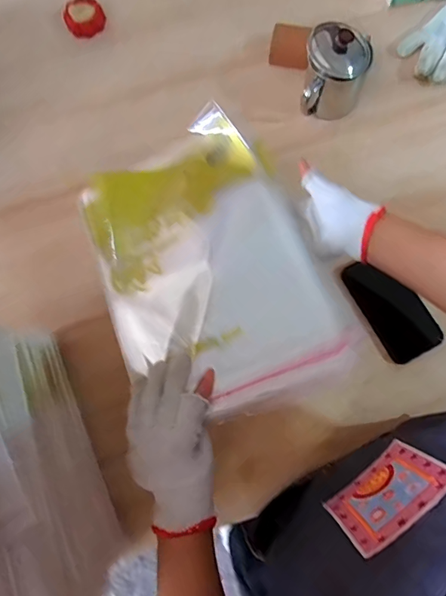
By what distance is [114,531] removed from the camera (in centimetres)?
48.3

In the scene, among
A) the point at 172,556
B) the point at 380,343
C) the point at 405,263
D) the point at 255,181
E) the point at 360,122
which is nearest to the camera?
the point at 172,556

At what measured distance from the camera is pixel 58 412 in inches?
18.72

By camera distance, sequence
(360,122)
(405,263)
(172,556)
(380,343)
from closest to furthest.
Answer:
(172,556) → (405,263) → (380,343) → (360,122)

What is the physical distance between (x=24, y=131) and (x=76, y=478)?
51.4 cm

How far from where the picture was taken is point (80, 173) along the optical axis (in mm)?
639

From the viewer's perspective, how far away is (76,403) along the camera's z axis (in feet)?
1.737

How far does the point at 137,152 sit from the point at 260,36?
0.287 m

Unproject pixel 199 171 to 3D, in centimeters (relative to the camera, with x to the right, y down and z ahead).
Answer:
(-2.8, -15.1, 48.7)

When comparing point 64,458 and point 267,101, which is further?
point 267,101

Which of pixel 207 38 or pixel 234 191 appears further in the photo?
pixel 207 38

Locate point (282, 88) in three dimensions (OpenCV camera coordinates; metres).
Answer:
(0.094, -0.329, 0.640)

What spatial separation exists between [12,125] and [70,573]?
612 mm

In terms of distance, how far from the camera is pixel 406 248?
1.419 ft

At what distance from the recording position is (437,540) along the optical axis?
223mm

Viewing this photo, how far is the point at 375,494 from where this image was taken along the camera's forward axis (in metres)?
0.288

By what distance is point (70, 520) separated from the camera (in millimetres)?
402

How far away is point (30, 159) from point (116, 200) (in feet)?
0.832

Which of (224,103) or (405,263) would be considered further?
(224,103)

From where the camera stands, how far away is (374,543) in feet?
0.816

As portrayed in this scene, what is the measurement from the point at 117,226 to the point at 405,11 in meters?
0.600

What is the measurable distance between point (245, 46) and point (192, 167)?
32.8 centimetres

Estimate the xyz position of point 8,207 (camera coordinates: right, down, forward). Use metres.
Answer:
(-0.321, -0.135, 0.618)
